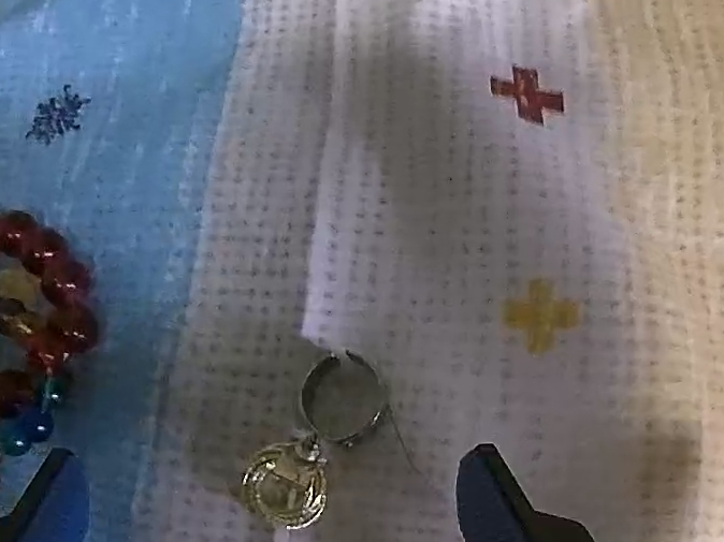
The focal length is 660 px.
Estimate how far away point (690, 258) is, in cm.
13.4
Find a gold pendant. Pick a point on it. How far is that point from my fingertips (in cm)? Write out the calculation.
Where the fingertips would meet: at (288, 482), depth ≈ 12.9 cm
Gold pendant: at (281, 487), depth ≈ 14.1 cm
Ahead = object depth - fingertip depth = 14.1 - 12.9 = 1.2 cm
Right of the fingertips ≈ -0.1 cm
Down from the fingertips ≈ 0.4 cm
Straight-line distance = sqrt(ahead^2 + right^2 + down^2) = sqrt(1.2^2 + (-0.1)^2 + 0.4^2) = 1.3 cm
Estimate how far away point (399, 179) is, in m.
0.157
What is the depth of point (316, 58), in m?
0.175
